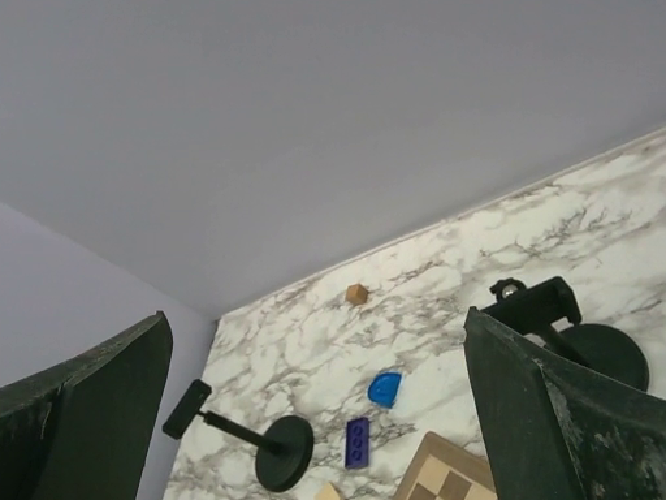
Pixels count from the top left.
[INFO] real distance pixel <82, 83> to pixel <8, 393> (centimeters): 74
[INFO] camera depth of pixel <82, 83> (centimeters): 72
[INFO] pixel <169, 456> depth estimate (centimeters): 98
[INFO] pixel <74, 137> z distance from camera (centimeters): 80
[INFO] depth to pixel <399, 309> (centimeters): 77
